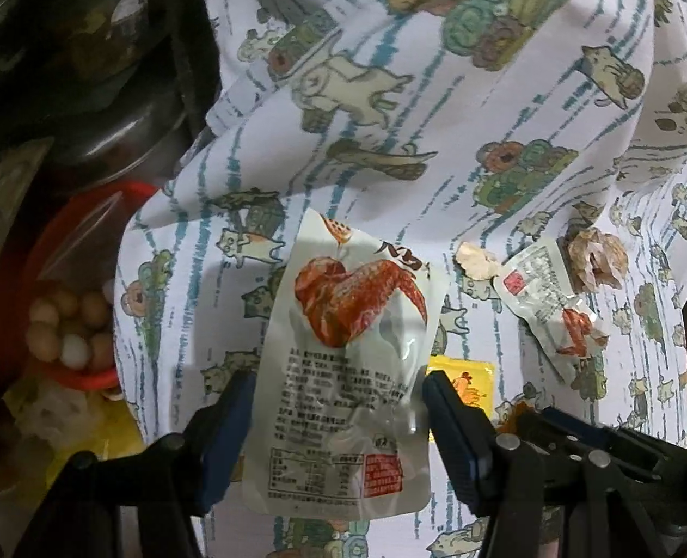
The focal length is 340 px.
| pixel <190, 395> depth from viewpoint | 17.5 cm. |
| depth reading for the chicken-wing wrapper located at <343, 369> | 10.8 cm. |
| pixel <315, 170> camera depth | 15.2 cm. |
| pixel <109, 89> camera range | 20.6 cm. |
